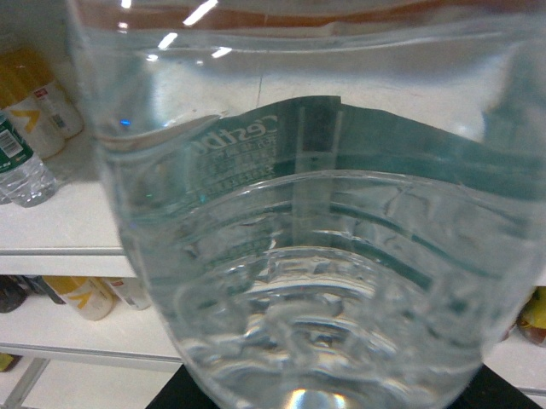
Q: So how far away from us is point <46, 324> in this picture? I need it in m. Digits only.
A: 0.708
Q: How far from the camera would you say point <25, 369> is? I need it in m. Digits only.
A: 0.915
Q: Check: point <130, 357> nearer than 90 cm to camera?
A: Yep
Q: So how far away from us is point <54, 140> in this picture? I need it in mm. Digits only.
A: 601
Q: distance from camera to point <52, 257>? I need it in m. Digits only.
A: 0.399
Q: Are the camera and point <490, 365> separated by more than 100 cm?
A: Nope
